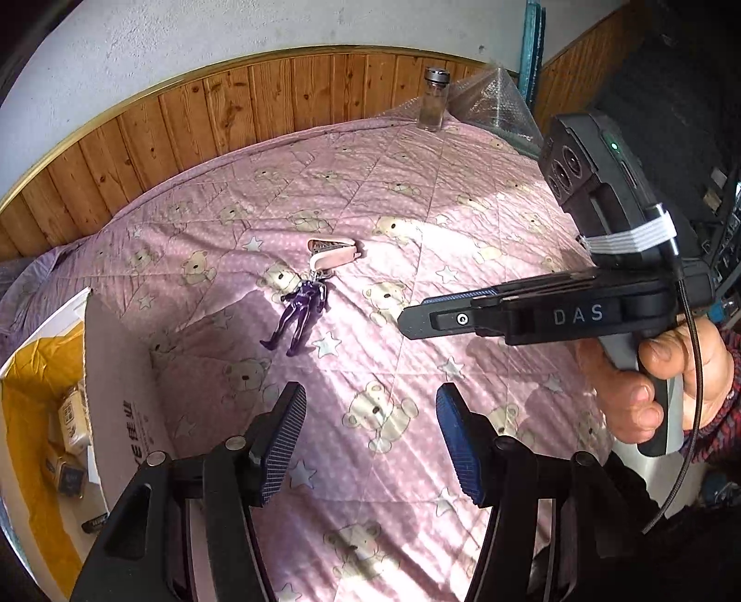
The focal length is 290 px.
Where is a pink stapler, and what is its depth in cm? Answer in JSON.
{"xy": [330, 251], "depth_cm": 32.9}
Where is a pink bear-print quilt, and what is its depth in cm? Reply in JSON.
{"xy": [371, 515], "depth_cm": 19.5}
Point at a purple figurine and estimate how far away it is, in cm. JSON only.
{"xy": [307, 299], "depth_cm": 30.1}
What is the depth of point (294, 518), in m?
0.187
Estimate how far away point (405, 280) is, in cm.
33.1
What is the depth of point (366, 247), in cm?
35.7
